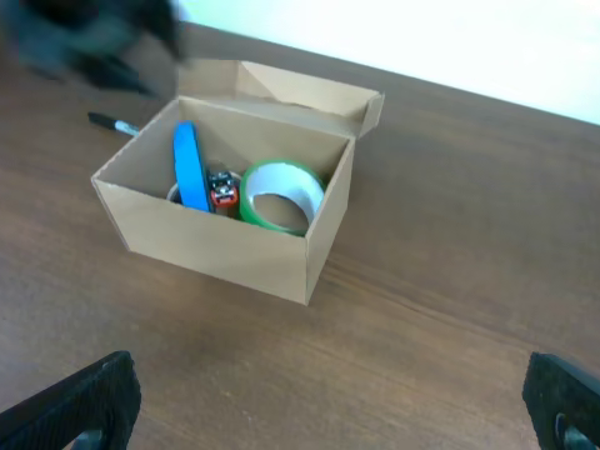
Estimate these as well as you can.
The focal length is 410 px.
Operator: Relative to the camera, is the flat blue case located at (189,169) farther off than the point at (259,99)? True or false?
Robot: false
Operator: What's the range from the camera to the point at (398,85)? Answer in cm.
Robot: 63.4 centimeters
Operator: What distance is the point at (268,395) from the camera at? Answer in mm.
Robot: 333 millimeters
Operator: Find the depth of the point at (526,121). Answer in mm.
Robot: 575 millimeters
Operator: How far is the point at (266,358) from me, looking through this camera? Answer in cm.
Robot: 35.3 centimeters
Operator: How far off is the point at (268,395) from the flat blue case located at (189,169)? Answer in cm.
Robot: 21.4 centimeters
